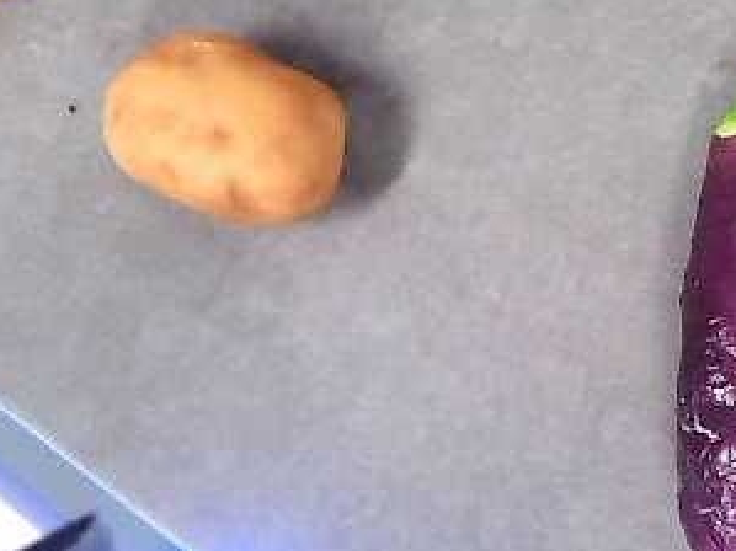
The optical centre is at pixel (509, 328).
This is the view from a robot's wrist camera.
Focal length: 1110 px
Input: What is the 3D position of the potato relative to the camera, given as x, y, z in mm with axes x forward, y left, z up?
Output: (368, 95, 66)
